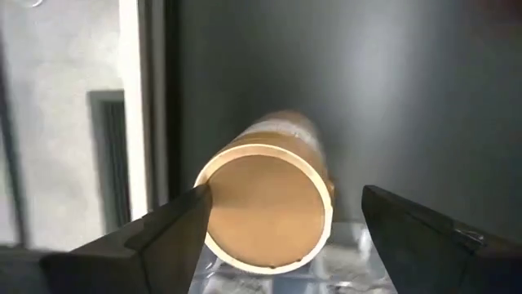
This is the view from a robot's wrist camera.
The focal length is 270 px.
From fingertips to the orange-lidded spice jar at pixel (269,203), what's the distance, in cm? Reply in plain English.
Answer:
1.0cm, roughly.
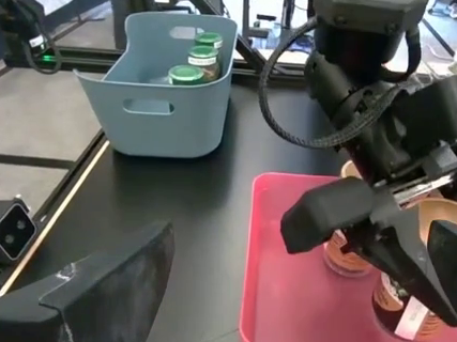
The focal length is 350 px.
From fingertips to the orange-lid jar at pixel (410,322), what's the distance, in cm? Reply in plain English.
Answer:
19.2cm, roughly.
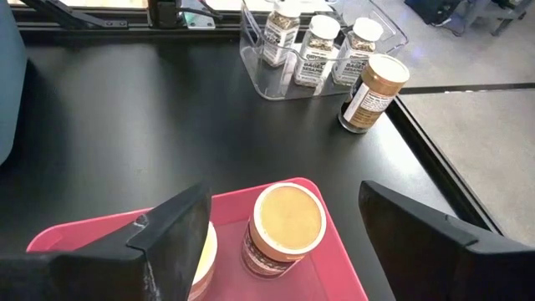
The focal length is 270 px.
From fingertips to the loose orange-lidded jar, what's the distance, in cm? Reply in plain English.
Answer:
31.1cm, roughly.
